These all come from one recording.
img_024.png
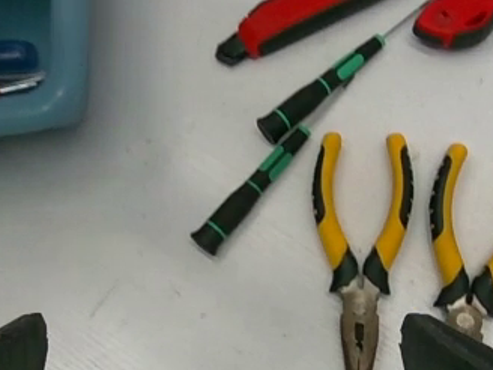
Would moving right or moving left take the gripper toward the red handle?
Right

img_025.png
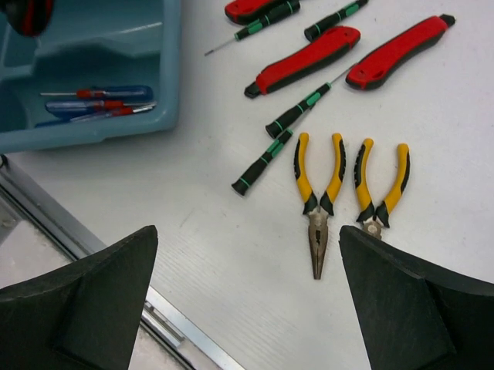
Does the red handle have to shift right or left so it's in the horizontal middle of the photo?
Left

